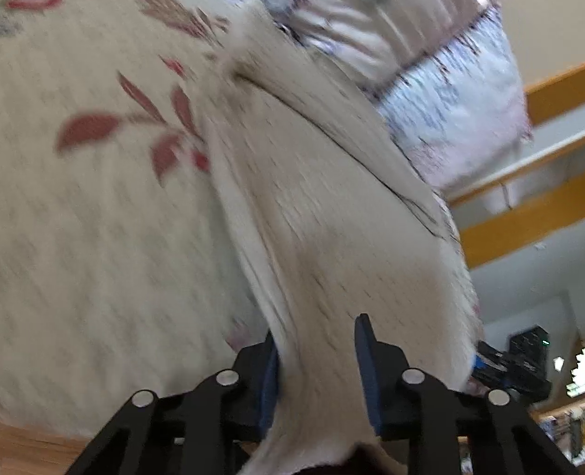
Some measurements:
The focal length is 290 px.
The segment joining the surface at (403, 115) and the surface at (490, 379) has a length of 51.3 cm.
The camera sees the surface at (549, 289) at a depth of 223.9 cm.
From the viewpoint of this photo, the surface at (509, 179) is 84.6 cm away.
